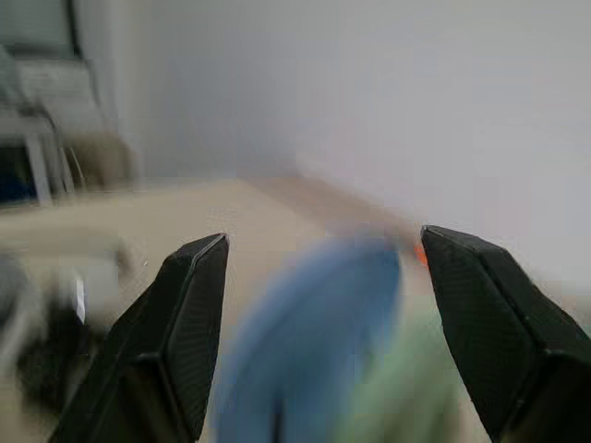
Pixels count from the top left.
- the spot at [265, 185] camera range: 33 in
- lens-to-spot at [223, 256] distance: 4 in
- estimated depth of the spot at [477, 298]: 3 in
- viewer distance to the spot at [177, 282]: 3 in
- direct distance the spot at [174, 386]–the spot at [265, 185]: 31 in
- range the spot at [177, 282] to the spot at [223, 256]: 1 in
